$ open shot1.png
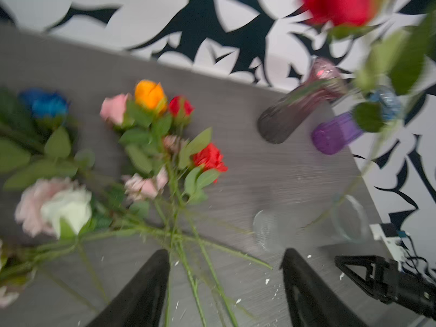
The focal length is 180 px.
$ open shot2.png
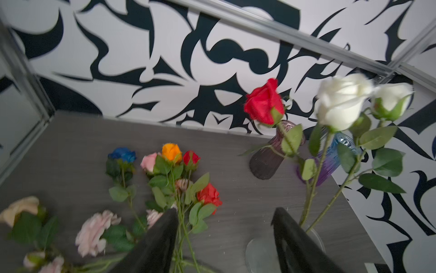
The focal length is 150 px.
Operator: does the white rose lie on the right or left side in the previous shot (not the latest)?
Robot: left
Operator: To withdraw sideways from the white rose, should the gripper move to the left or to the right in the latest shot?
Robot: left
